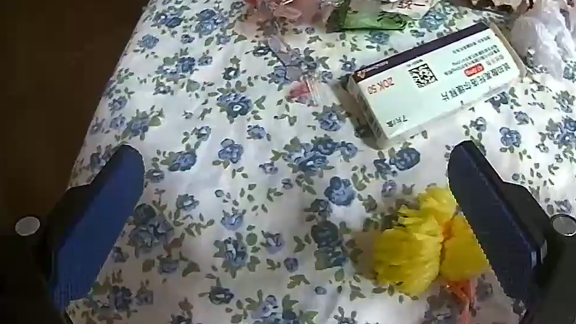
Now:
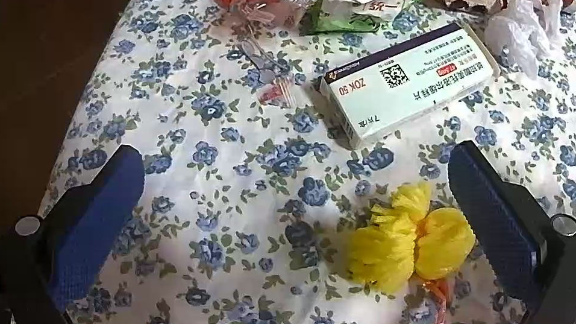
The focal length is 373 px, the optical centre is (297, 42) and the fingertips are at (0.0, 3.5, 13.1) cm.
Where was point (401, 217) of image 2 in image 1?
[428, 219]
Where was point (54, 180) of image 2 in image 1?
[76, 175]
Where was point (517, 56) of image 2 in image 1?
[543, 57]
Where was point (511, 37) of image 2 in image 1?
[537, 38]
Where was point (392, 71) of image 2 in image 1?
[420, 70]
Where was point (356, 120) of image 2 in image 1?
[384, 119]
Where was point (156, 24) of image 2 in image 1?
[180, 19]
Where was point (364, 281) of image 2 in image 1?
[389, 282]
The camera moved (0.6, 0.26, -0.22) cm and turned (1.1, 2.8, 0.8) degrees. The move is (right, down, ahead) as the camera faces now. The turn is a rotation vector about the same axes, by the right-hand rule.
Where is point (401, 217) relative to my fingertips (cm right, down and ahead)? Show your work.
Match in image 1: (428, 219)
Lens distortion: too large to triangulate
Estimated depth ~ 14.3 cm
Right of the camera ~ 4.5 cm
Down from the camera ~ 7.5 cm
Offset = (right, down, depth) - fingertips = (4.5, 7.5, 14.3) - (0.0, 3.5, 13.1) = (4.5, 4.0, 1.2) cm
Is that point where the fingertips would close? no
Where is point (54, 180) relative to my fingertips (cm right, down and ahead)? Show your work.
Match in image 1: (76, 175)
Lens distortion: too large to triangulate
Estimated depth ~ 17.7 cm
Right of the camera ~ -14.5 cm
Down from the camera ~ 8.2 cm
Offset = (right, down, depth) - fingertips = (-14.5, 8.2, 17.7) - (0.0, 3.5, 13.1) = (-14.5, 4.7, 4.6) cm
Is that point where the fingertips would close? no
